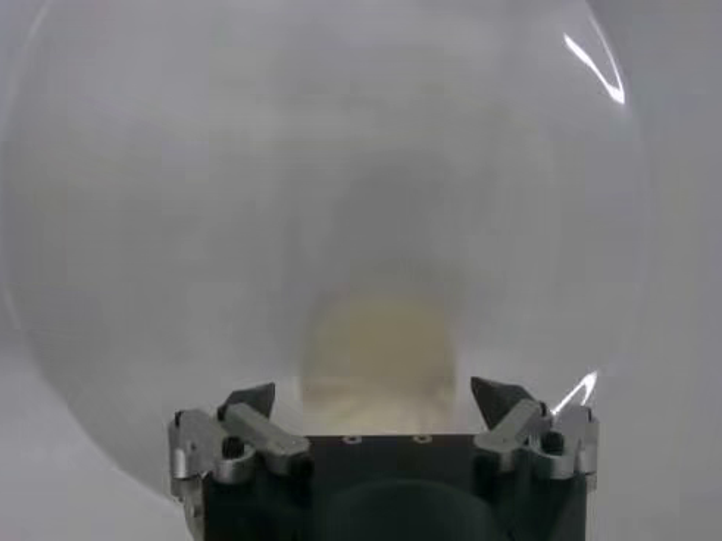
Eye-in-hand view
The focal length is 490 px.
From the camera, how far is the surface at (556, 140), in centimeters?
26.2 centimeters.
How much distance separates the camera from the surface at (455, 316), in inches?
10.2 inches.
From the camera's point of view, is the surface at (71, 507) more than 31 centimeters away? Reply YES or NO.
NO.
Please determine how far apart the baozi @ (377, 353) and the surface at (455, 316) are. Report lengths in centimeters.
4.7 centimeters.
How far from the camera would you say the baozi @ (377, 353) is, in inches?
9.8 inches.
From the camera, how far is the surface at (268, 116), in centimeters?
22.9 centimeters.
